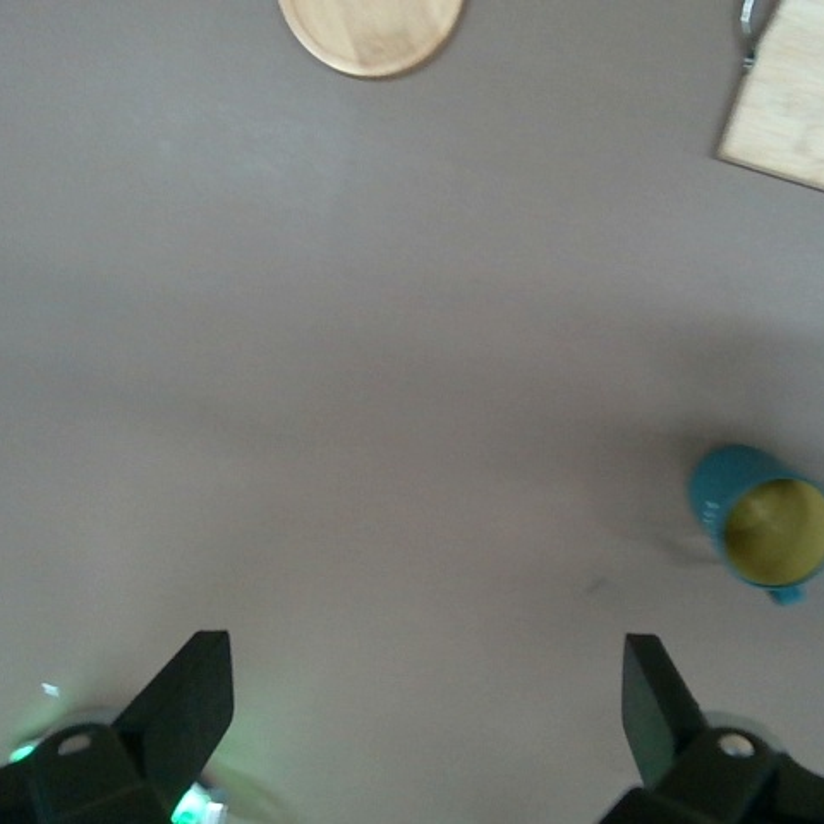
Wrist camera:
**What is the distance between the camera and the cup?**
The depth is 51.1cm.

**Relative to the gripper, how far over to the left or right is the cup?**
My estimate is 24.2cm to the right.

